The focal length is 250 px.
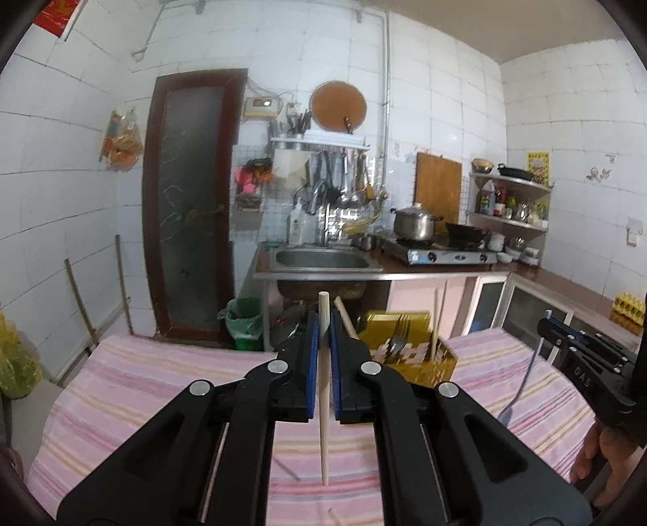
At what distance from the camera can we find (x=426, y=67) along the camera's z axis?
140.2 cm

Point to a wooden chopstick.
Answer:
(324, 429)

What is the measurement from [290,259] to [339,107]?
996mm

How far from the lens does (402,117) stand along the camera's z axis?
4.847 ft

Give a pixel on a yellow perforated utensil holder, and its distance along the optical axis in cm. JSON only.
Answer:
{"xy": [409, 356], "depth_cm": 37.0}

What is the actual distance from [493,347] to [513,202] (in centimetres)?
167.5

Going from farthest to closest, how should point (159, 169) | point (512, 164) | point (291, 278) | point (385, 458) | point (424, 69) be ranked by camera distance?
point (512, 164)
point (424, 69)
point (159, 169)
point (291, 278)
point (385, 458)

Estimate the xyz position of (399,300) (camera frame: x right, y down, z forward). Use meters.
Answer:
(0.375, 0.208, 1.181)

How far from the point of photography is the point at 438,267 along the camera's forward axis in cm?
120.9

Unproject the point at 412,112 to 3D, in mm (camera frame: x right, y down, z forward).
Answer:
(631, -1033, 1481)

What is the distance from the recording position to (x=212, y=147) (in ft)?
4.316

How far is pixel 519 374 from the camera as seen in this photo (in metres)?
0.384

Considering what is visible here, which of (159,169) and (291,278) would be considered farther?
(159,169)

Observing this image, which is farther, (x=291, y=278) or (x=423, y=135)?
(x=423, y=135)

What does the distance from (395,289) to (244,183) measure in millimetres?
1017

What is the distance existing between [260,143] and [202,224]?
61.3 cm

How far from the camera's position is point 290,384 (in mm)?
69

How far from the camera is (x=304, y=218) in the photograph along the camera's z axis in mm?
1472

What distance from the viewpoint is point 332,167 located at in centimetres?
141.2
